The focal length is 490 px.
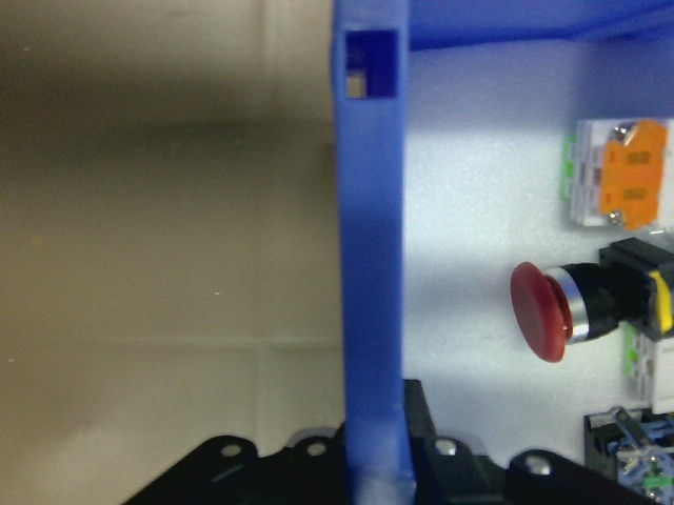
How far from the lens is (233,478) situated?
3.99 inches

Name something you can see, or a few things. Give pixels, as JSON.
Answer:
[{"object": "red button", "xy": [542, 311]}]

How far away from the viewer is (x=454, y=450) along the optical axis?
0.108m

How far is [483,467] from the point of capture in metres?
0.104

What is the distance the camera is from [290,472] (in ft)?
0.342

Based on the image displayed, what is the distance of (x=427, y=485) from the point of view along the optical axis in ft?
0.337

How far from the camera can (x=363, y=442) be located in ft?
0.329
